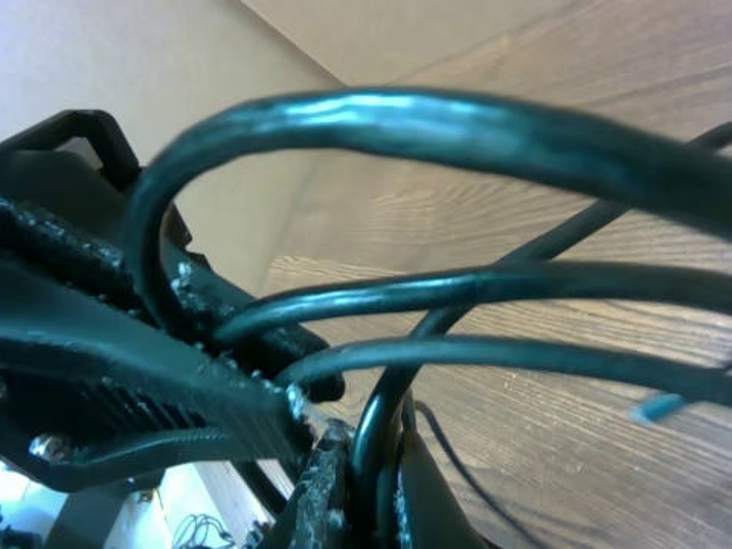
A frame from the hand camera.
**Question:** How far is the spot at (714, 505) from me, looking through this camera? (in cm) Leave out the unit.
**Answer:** 28

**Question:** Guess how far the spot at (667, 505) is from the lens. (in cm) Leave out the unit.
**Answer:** 30

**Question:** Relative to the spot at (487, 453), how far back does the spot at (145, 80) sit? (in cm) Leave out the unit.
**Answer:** 48

